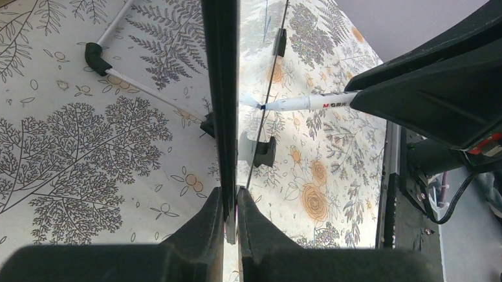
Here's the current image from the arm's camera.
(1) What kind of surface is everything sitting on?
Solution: It's a pale surface printed with dark leafy sprigs and orange-brown flowers.
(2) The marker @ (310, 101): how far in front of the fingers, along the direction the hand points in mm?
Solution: 65 millimeters
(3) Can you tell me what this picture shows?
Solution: Black gripper fingers reach over a leaf-and-flower patterned surface, where there are a white pen-like object with a blue end, a thin dark line with black clips, and a pale rod with a dark green fitting.
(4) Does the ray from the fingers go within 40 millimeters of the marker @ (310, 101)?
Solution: no
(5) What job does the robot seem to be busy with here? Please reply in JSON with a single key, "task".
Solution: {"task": "handling a white pen-like stick with a blue end near a thin dark cord or rod held up by small black clips"}
